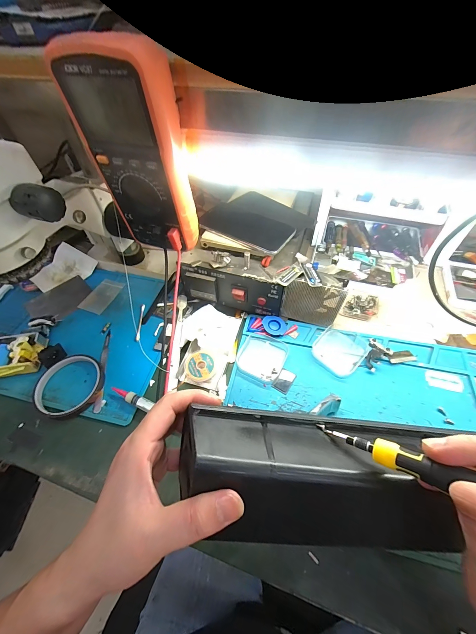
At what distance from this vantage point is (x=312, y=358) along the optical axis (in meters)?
0.364

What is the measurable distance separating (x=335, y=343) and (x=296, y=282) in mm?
110

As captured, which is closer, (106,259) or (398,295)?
(398,295)

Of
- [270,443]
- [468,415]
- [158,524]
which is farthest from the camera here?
[468,415]

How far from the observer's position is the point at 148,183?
0.817 feet

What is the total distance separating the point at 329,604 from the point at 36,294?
0.578m

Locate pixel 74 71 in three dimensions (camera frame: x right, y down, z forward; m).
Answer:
(-0.119, -0.179, 0.186)

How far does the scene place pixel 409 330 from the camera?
40.4 cm

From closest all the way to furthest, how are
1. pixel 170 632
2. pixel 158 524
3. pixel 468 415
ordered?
pixel 158 524
pixel 468 415
pixel 170 632

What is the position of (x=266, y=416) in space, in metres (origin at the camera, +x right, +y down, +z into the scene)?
(0.023, 0.080, 0.207)

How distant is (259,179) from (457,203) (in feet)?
1.074

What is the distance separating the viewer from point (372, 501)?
0.179 meters

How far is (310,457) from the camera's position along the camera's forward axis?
0.177 meters

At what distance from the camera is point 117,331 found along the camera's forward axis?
411 mm

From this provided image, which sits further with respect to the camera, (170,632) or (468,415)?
(170,632)

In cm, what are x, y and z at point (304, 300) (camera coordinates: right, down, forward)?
(9.4, -2.3, 36.4)

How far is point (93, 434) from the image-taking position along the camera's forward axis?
319 mm

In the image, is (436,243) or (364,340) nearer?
(364,340)

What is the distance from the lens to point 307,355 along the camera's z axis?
36.6 cm

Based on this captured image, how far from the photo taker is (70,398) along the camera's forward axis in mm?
352

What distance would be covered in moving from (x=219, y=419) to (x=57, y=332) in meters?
0.357

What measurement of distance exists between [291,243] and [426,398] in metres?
0.278

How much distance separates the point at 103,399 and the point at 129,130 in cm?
30.8
